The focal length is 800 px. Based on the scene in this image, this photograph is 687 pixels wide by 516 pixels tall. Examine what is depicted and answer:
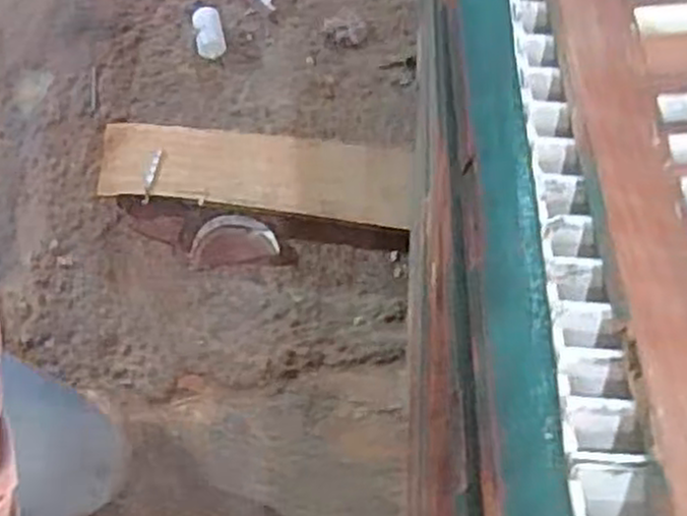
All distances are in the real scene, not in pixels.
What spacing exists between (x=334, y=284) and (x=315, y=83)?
0.393 meters

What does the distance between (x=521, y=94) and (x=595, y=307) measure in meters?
0.221

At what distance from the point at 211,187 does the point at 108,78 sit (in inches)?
12.66

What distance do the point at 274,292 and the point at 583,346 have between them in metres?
0.747

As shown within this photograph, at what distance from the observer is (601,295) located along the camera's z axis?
70.4 centimetres

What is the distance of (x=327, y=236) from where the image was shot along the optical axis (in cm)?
139.3

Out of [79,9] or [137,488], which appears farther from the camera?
[79,9]

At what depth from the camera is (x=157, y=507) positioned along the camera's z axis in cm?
123.4

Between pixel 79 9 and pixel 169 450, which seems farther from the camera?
pixel 79 9

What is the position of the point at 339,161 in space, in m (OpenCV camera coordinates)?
(-0.009, -0.168, 1.396)

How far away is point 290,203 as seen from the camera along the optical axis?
1.366m

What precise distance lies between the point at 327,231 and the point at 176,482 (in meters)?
0.489

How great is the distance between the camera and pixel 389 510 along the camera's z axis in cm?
127.1

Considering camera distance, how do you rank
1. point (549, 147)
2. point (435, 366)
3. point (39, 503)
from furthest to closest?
point (435, 366)
point (549, 147)
point (39, 503)

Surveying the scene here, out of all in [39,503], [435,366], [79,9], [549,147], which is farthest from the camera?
[79,9]

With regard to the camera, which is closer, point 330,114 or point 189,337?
point 189,337

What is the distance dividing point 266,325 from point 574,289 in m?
0.725

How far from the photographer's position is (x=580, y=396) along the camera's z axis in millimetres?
662

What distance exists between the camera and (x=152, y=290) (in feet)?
4.360

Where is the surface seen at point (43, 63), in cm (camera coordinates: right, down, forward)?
(-57.3, -37.2, 145.6)

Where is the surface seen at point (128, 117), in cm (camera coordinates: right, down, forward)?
(-39.0, -25.5, 140.4)

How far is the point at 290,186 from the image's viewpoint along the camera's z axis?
1.366m

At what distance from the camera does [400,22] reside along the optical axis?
1604 mm
